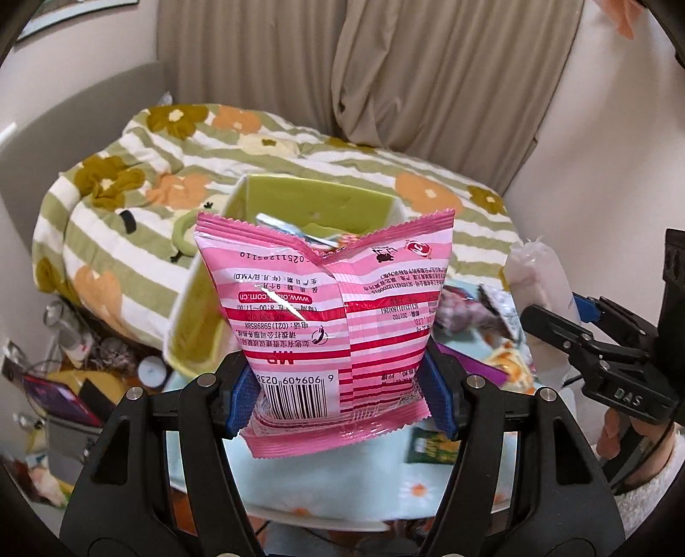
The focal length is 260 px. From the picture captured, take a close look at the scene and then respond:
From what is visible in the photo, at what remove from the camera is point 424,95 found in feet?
3.508

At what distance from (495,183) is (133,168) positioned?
70.48 inches

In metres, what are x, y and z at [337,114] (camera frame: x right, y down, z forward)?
(-0.017, -0.694, 1.107)

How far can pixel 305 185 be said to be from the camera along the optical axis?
1.304 ft

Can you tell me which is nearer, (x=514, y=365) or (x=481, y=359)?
(x=514, y=365)

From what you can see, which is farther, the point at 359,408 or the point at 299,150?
the point at 299,150

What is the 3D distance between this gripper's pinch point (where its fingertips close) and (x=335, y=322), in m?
0.049

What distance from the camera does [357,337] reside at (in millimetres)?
86

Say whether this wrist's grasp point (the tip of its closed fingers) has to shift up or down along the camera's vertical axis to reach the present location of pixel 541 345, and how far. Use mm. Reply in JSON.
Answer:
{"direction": "down", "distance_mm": 25}

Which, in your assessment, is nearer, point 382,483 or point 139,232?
point 382,483

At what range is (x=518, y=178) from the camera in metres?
1.196

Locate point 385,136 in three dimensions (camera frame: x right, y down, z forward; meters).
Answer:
(0.231, -0.649, 1.247)

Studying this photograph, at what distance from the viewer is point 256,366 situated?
0.273ft

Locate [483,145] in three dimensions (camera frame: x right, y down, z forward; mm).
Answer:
(805, -654, 1230)

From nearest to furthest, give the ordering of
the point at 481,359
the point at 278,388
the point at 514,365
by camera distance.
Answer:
the point at 278,388 < the point at 514,365 < the point at 481,359

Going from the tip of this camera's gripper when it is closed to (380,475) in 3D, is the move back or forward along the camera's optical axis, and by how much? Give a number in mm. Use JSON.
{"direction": "forward", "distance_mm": 116}

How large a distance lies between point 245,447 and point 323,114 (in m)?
1.426

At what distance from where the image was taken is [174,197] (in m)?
0.749

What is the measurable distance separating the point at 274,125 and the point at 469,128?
1.028 meters

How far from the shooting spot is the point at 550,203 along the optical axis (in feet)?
3.068

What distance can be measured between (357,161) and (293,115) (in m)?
0.552

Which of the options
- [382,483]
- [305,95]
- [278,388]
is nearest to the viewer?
[278,388]

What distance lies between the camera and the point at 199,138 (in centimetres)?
90.5

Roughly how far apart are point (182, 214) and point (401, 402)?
0.830 meters

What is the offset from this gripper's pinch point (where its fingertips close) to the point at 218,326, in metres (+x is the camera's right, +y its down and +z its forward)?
(-0.165, 0.051, 0.189)

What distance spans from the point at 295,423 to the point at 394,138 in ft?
4.539

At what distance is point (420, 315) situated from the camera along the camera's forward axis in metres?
0.091
